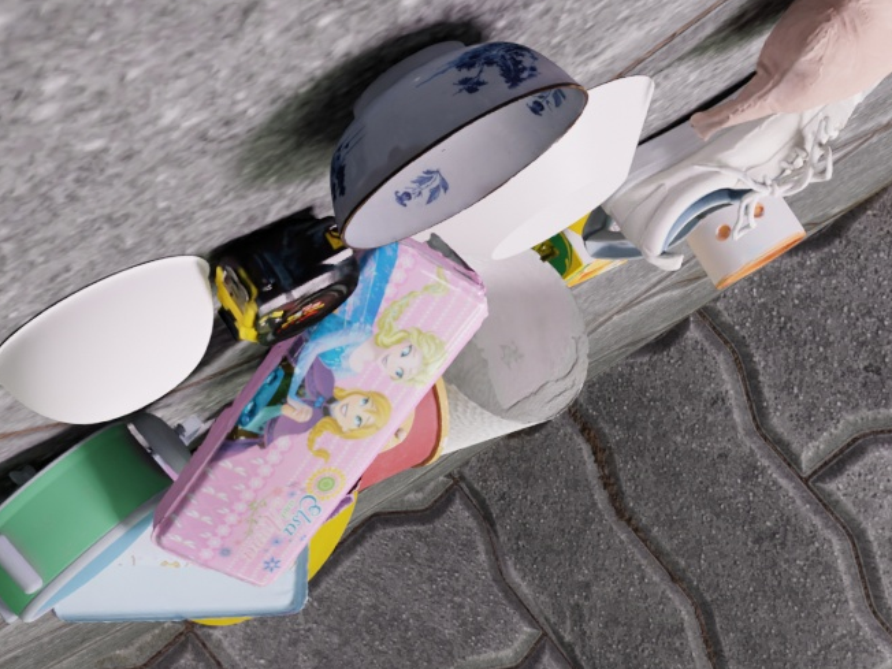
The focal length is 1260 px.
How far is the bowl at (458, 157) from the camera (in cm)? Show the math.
Edge pixels: (339, 232), (560, 67)
Physical size: about 11.1 cm
Size in the image = sqrt((560 - 339)^2 + (232 - 67)^2) = 276 px
Depth = focal length * physical size / size in the image = 1260 * 11.1 / 276 = 50.7 cm
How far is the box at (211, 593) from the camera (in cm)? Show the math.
Edge pixels: (45, 610), (353, 497)
Physical size: about 24.5 cm
Size in the image = sqrt((353 - 45)^2 + (610 - 497)^2) = 328 px
Depth = focal length * physical size / size in the image = 1260 * 24.5 / 328 = 94.1 cm
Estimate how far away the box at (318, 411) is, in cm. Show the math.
Edge pixels: (441, 253), (200, 566)
Physical size: about 22.6 cm
Size in the image = sqrt((441 - 200)^2 + (566 - 253)^2) = 395 px
Depth = focal length * physical size / size in the image = 1260 * 22.6 / 395 = 72.1 cm
